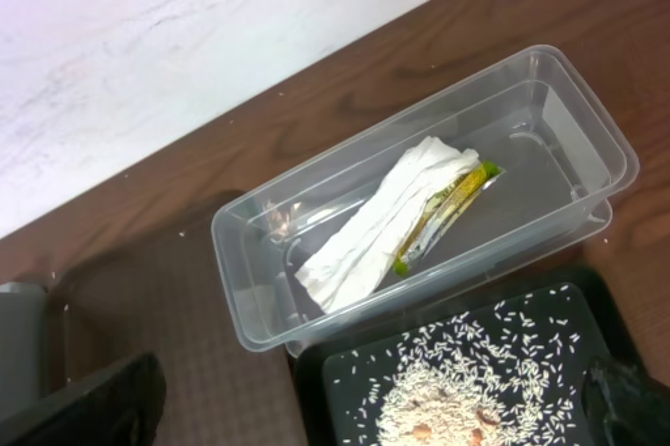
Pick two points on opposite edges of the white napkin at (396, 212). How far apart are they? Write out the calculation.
Actual span ≈ 19.3 cm
Edges: (317, 301), (454, 149)
Apparent span = √((454 - 317)² + (301 - 149)²) = 205 px
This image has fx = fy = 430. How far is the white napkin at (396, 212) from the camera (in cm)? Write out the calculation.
Distance from the camera = focal length · actual span / apparent span = 430 · 19.3 / 205 = 40.5 cm
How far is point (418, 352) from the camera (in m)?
0.39
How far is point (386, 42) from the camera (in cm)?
49.5
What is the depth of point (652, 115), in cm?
38.5
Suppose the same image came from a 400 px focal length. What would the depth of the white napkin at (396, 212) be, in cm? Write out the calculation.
Distance from the camera = focal length · actual span / apparent span = 400 · 19.3 / 205 = 37.7 cm
